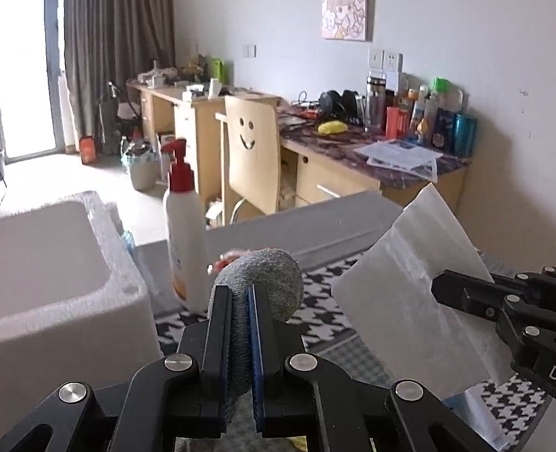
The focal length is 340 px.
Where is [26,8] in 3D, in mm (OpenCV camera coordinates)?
(-2470, -2187, 2226)

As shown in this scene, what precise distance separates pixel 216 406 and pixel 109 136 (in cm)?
326.9

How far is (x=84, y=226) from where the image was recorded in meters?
0.276

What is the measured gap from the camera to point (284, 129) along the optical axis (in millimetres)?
1173

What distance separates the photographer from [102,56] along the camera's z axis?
282.5cm

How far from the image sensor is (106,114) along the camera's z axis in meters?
2.710

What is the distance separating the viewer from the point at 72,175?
259.2 centimetres

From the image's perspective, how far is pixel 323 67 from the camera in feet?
5.272

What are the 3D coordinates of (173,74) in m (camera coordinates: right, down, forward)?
(-0.862, -1.276, 2.592)

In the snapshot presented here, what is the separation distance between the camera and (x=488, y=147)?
1040 millimetres

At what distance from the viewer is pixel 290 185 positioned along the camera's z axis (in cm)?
118.3

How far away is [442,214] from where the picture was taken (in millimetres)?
155

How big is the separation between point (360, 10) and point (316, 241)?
1.255m

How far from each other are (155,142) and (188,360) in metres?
2.642

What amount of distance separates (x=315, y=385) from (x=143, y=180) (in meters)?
2.574

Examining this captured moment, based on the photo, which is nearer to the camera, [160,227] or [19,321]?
[19,321]

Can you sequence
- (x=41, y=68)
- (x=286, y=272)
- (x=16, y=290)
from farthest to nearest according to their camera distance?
1. (x=41, y=68)
2. (x=16, y=290)
3. (x=286, y=272)

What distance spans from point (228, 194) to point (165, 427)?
61.59 inches

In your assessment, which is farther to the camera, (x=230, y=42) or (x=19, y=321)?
(x=230, y=42)

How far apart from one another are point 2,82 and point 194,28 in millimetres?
2086

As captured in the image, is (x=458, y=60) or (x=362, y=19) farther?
(x=362, y=19)

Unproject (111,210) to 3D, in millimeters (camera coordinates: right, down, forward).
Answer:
(-179, -15, 340)

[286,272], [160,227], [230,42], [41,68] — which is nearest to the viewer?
[286,272]
